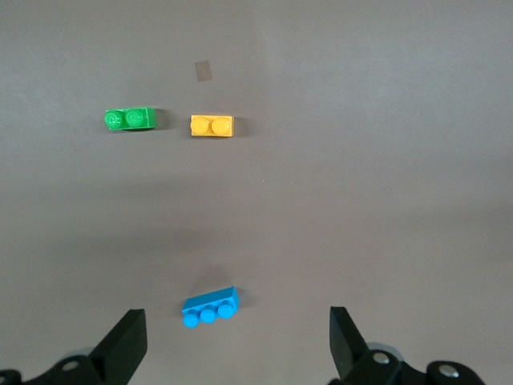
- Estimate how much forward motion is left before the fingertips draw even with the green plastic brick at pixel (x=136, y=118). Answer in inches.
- 12.0 in
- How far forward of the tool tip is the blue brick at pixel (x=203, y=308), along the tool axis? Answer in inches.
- 14.6 in
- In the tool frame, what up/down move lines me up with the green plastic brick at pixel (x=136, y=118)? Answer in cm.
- up by 15.0 cm
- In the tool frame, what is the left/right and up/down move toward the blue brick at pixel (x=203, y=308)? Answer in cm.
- left by 8.8 cm, down by 17.0 cm
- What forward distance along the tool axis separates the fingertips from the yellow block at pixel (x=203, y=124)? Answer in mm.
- 317 mm
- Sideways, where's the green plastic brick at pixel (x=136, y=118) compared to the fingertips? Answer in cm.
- left by 17.0 cm
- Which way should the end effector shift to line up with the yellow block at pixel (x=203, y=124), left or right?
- left
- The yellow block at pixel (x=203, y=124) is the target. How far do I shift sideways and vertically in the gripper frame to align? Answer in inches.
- left by 2.9 in, up by 5.6 in
